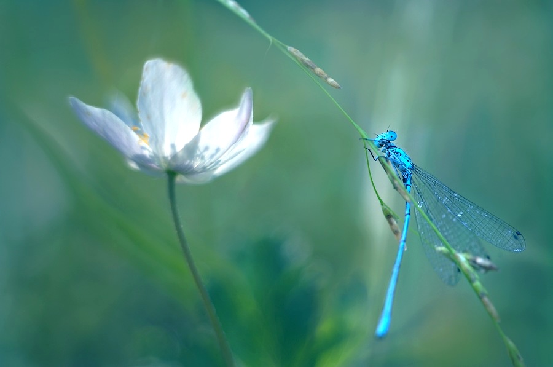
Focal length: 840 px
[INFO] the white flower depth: 0.13 metres
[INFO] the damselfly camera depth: 0.16 metres
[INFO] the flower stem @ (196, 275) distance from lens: 0.13 metres
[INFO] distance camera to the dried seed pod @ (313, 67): 0.12 metres
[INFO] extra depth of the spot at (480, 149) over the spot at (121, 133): 0.09 metres
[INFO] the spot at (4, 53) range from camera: 0.21 metres
